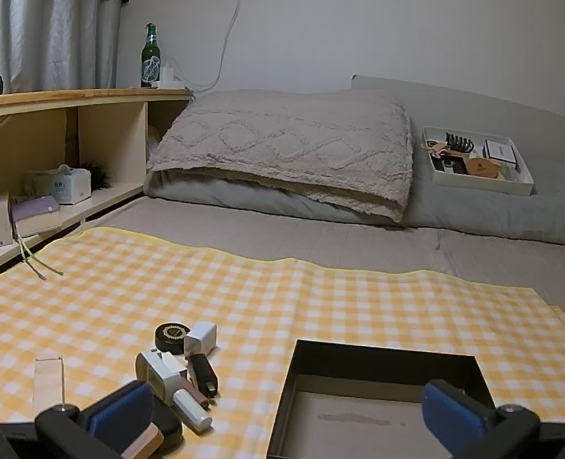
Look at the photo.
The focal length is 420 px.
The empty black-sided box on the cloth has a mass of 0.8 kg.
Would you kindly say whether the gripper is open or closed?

The gripper is open.

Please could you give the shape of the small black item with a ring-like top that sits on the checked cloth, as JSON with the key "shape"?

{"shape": "round"}

Depth to the yellow checked cloth at <226, 295>, please.

67cm.

depth check: the black round tin at <171, 334> vs the white tube at <192, 410>, which is farther

The black round tin.

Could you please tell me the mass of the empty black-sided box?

0.8 kg

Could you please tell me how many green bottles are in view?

Just one

Of the empty black box at <378, 407> and the white block at <202, 338>, which lies nearer to the camera?

The empty black box.

